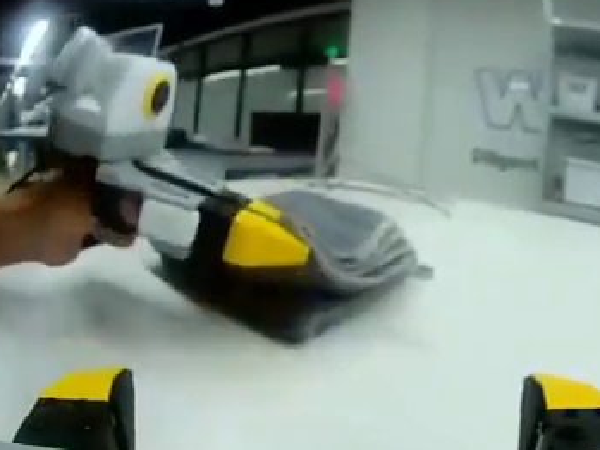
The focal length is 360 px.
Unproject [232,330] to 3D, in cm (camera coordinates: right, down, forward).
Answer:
(-4.6, 7.3, 24.1)

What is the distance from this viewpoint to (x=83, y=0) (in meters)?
0.65

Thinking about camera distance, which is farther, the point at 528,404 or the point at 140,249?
the point at 140,249

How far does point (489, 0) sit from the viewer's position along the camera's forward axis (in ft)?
7.49

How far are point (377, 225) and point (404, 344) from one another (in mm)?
113

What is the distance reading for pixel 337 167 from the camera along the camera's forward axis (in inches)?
133.30

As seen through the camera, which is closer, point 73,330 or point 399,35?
point 73,330

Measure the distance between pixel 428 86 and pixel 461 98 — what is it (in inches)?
12.17

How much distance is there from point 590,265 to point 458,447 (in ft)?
1.57

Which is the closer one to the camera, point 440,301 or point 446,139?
point 440,301

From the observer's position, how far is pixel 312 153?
130.82 inches

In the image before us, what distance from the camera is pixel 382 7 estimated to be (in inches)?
113.64

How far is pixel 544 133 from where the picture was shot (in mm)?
2045

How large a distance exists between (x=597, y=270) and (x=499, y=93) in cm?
245.4

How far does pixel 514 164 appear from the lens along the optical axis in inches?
92.44

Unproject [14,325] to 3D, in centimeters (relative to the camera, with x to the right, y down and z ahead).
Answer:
(-20.0, 7.2, 18.9)

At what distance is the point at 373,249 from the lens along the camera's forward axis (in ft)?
0.93

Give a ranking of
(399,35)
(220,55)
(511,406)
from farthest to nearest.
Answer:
(220,55), (399,35), (511,406)

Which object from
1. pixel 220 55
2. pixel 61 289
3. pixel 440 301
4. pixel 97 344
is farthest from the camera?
pixel 220 55

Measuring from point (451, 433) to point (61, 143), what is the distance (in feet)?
0.88

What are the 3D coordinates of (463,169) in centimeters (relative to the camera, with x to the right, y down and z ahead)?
(127.6, -43.0, 262.7)

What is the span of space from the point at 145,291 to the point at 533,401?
0.28 metres

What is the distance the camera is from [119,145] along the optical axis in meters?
0.19
